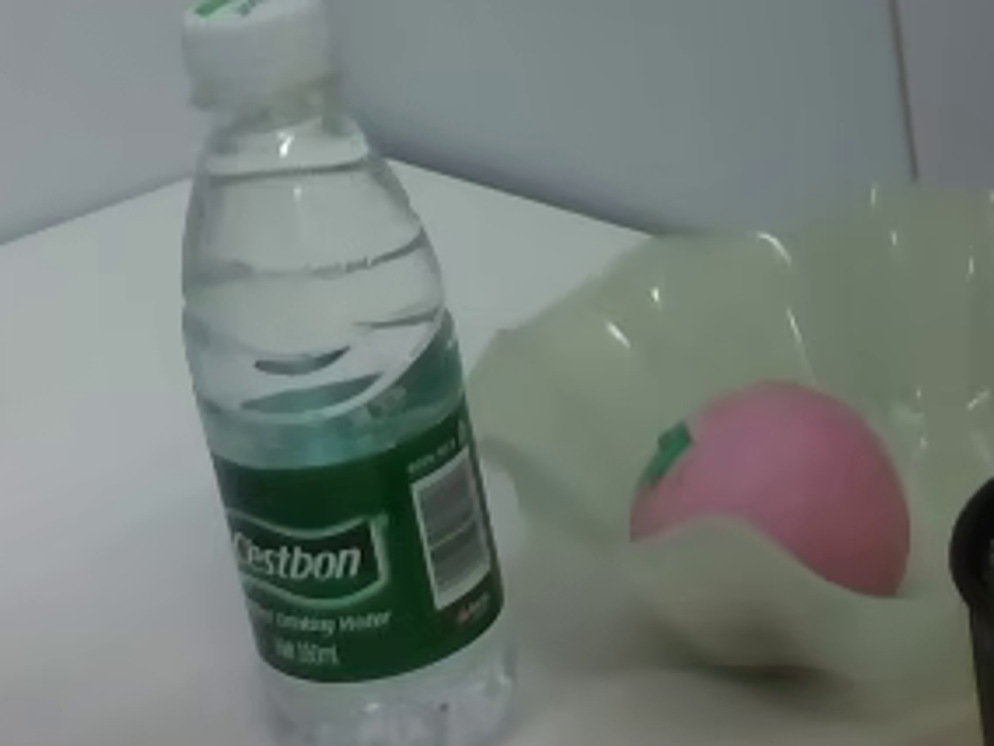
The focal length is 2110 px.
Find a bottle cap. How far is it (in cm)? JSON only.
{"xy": [253, 40], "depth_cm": 43.9}
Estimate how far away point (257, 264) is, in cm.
45.2
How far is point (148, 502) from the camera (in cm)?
64.7
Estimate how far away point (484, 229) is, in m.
0.837
